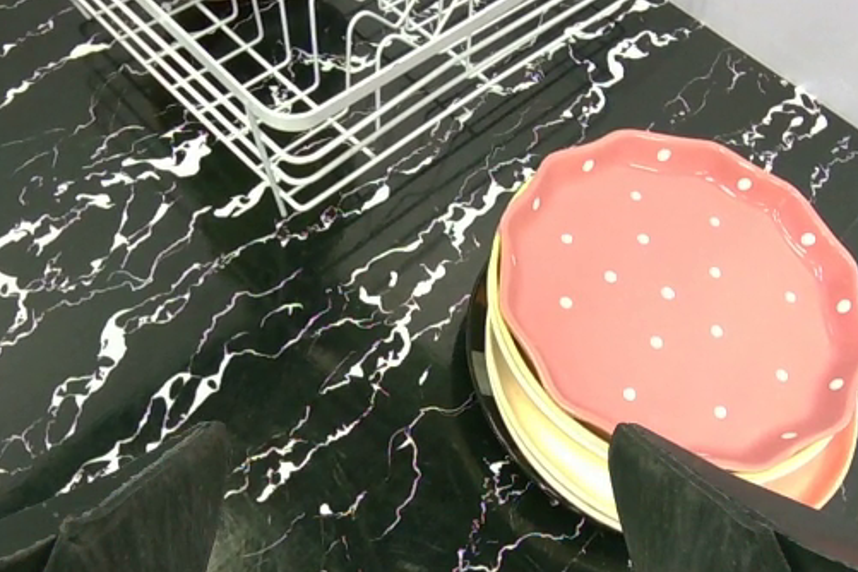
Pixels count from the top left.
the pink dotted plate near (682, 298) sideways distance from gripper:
Right by 0.138 m
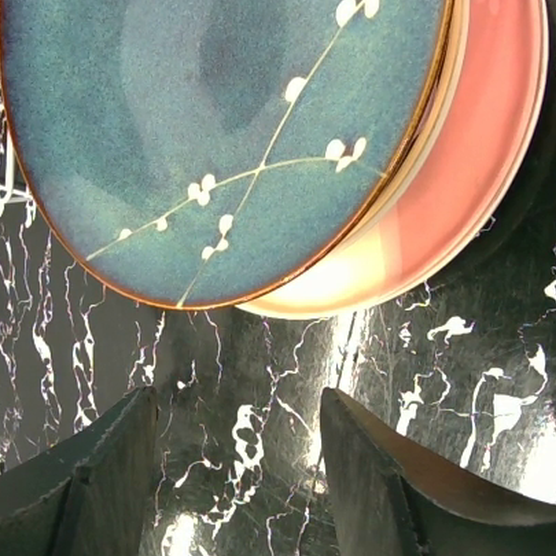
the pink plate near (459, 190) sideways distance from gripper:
Right by 0.091 m
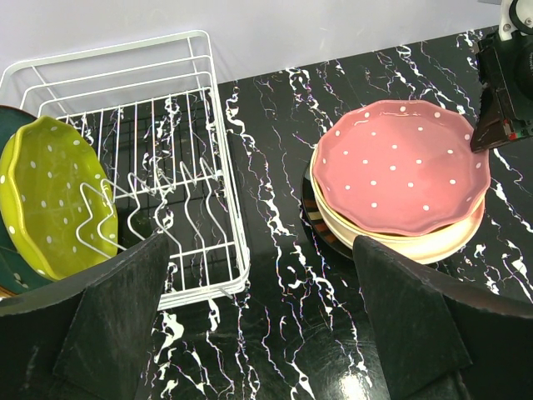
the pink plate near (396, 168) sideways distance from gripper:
Right by 0.158 m
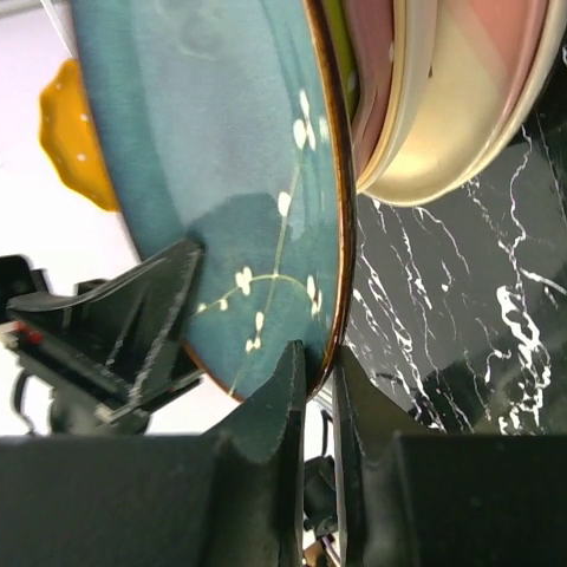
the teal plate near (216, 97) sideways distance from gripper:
Left by 0.040 m
